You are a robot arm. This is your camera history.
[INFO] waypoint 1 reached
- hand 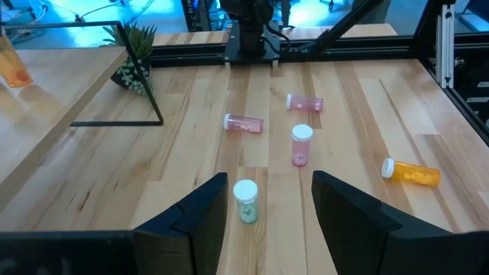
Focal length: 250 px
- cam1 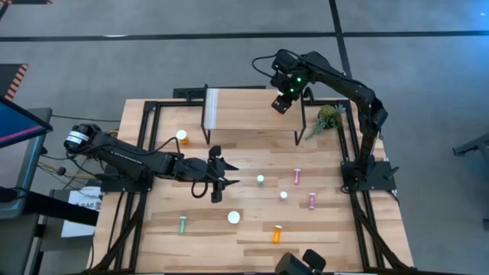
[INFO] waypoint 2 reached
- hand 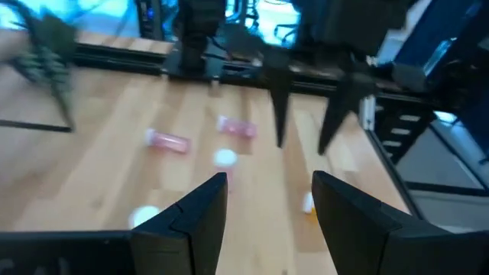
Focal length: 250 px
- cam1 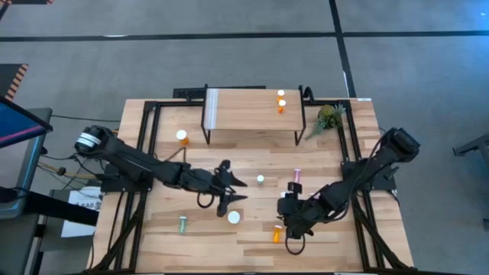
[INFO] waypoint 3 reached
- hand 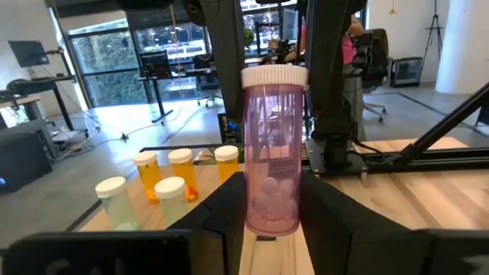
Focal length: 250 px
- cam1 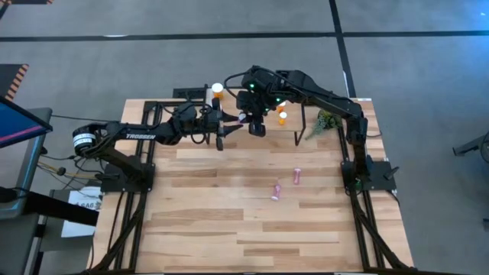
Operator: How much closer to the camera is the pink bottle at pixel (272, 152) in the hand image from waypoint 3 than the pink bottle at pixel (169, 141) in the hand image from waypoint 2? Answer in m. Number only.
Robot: 0.282
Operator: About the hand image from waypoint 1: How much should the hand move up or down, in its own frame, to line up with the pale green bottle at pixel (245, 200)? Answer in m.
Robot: 0.094 down
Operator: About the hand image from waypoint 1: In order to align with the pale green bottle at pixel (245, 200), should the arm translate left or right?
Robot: left
